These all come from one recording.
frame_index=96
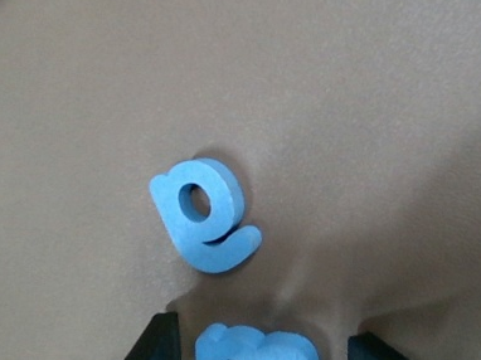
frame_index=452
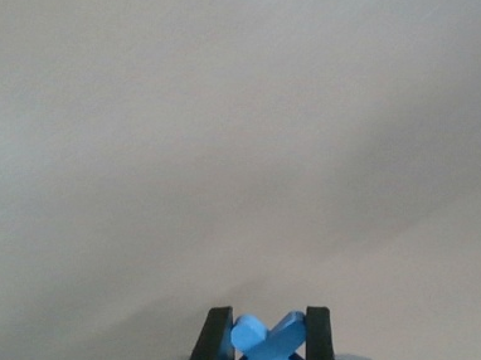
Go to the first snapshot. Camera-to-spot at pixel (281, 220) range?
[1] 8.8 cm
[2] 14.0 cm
2
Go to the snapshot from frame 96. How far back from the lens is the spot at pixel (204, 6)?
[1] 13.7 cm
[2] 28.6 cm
1
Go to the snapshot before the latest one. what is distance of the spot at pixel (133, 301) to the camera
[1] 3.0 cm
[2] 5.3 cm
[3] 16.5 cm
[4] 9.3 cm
3
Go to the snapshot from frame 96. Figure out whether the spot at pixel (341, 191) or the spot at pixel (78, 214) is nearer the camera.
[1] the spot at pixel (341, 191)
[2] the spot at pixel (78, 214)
1
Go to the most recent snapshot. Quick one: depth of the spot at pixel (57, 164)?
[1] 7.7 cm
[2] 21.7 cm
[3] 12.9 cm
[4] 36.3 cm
2
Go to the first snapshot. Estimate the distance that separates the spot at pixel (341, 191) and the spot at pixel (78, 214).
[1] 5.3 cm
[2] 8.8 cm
2
